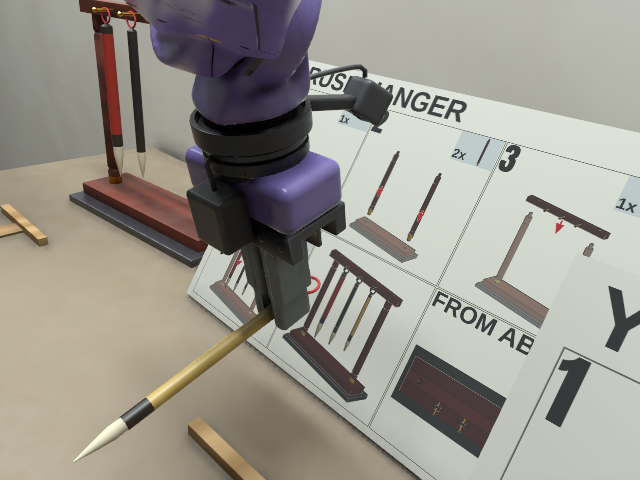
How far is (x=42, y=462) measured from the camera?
0.386 metres

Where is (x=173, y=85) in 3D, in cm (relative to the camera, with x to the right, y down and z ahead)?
(-29.0, -30.6, 101.2)

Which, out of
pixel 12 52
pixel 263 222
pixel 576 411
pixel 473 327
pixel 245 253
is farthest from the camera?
pixel 12 52

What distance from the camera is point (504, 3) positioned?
21.40 inches

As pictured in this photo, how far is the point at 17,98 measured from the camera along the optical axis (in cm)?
163.5

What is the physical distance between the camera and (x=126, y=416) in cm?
30.8

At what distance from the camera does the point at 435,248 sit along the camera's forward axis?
431 millimetres

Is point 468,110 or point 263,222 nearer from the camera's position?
point 263,222

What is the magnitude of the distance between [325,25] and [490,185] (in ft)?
1.361

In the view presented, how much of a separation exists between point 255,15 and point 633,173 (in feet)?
1.105

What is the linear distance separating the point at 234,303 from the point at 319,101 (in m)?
0.298

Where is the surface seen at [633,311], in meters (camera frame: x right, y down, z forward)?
(0.098, 0.022, 0.160)

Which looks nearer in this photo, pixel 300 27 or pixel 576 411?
pixel 576 411

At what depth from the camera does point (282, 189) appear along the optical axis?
0.273 m

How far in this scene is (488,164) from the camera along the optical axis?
420 millimetres

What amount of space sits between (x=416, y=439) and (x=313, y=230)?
0.210 meters

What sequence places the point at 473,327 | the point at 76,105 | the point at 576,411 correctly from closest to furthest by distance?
the point at 576,411
the point at 473,327
the point at 76,105

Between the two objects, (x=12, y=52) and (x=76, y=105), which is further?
(x=12, y=52)

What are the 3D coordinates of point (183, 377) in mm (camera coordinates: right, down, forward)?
(-88, 89, 329)

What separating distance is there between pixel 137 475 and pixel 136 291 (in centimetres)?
26.1

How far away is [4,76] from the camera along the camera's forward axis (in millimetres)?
1662

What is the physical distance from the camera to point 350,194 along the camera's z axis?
49.4 centimetres

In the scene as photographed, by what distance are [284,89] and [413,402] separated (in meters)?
0.272
